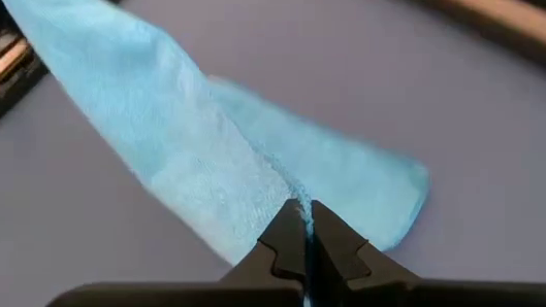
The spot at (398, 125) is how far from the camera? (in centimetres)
36.1cm.

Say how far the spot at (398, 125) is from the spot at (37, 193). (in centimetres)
49.4cm.

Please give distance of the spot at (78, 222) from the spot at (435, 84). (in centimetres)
46.2cm.

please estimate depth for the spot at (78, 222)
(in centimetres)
42.6cm.

